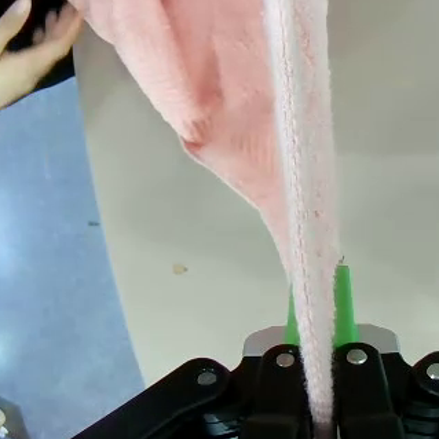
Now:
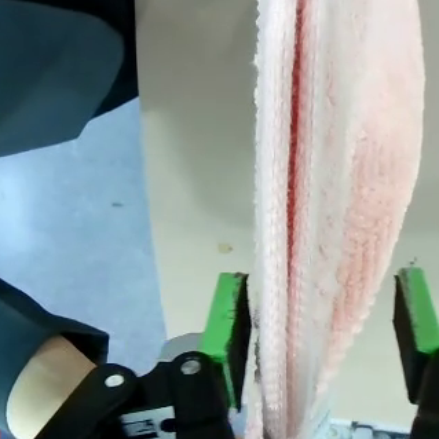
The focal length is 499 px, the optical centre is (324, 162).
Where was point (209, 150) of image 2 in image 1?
[154, 173]
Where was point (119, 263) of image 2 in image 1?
[99, 282]
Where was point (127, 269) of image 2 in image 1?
[108, 287]
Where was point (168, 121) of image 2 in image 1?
[113, 147]
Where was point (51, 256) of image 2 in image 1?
[34, 280]
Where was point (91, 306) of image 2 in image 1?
[77, 326]
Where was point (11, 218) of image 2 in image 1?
out of view
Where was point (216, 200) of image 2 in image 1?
[166, 221]
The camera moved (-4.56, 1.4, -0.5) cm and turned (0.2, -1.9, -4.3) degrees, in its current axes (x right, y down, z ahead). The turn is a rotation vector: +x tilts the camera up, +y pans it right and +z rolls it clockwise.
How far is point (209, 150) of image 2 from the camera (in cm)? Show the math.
In image 1: (154, 173)
Lens distortion: too large to triangulate
Estimated depth ≈ 56.8 cm
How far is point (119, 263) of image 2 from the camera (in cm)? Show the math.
In image 1: (99, 282)
Lens distortion: too large to triangulate
Estimated depth ≈ 174.2 cm
